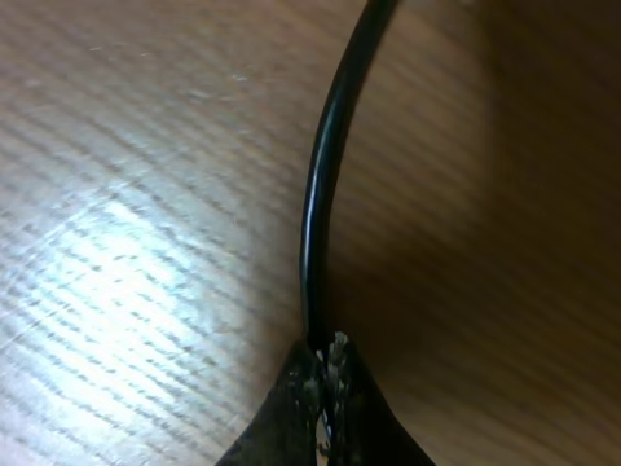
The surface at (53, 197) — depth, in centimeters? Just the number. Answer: 8.9
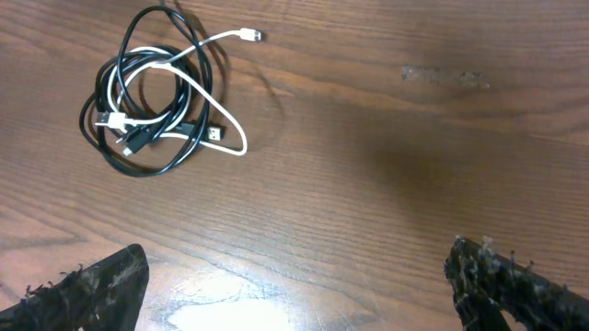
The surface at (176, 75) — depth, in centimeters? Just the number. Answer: 30.1
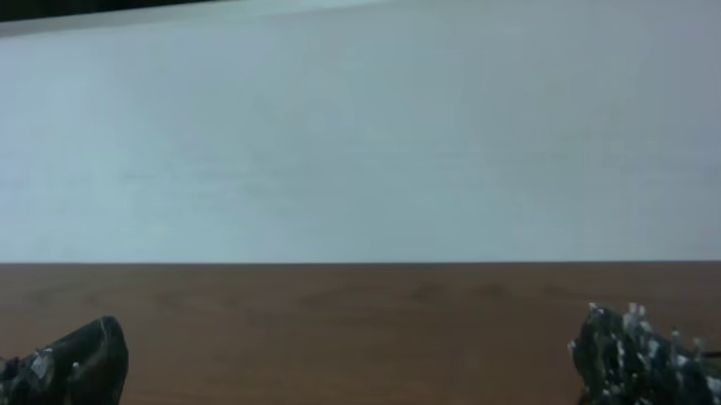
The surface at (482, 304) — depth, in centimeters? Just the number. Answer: 53.7
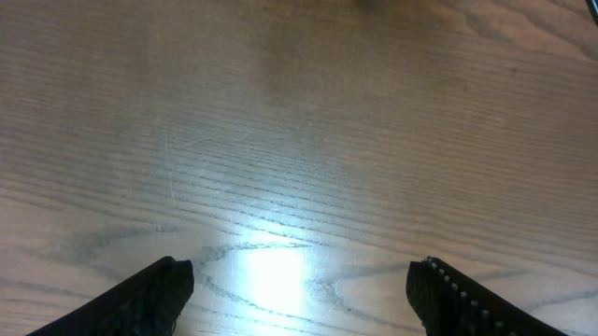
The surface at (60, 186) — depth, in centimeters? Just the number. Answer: 22.2
